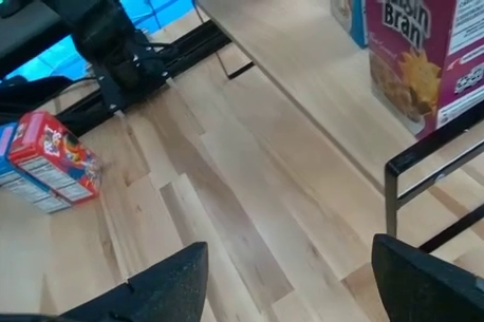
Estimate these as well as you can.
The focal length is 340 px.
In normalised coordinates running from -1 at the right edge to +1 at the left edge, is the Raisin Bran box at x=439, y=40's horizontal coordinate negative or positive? negative
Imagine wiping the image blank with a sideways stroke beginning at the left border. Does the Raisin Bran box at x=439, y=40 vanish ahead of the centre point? no
